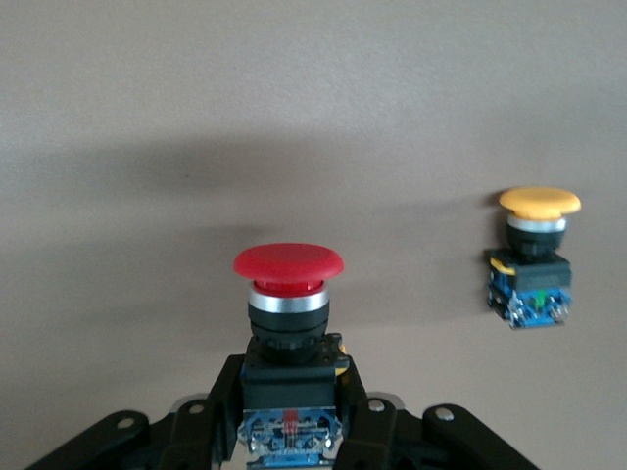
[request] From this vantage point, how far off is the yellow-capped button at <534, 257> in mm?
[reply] approximately 208mm
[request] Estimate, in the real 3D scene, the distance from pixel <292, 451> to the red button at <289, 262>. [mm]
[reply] approximately 68mm
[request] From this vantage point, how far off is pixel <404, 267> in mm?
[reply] approximately 231mm
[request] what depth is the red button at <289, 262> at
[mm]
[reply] approximately 127mm
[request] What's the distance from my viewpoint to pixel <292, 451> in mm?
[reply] approximately 133mm
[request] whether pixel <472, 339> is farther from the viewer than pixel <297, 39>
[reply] yes
